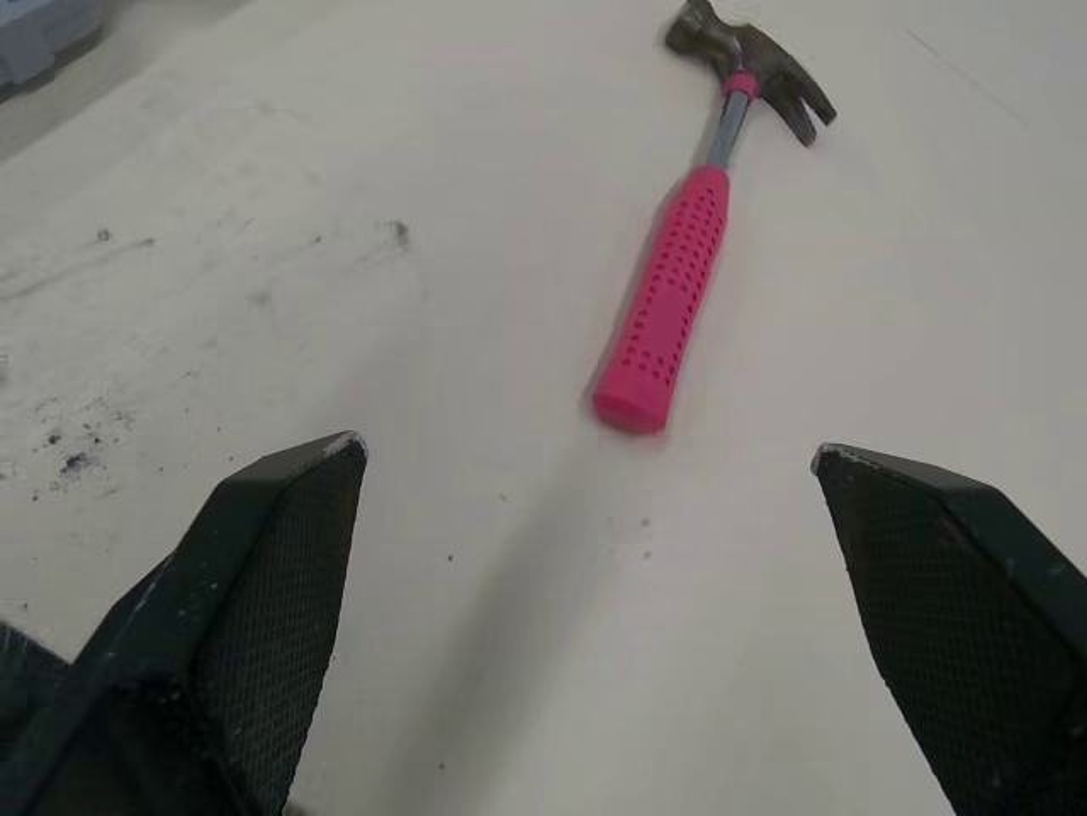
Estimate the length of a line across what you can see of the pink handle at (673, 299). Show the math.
Physical size ≈ 2.0 cm
Opposite edges: (639, 288), (697, 307)
Apparent size = √((697 - 639)² + (307 - 288)²) = 61 px
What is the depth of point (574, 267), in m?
0.21
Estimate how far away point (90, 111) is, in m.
0.18
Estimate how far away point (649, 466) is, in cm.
19.1
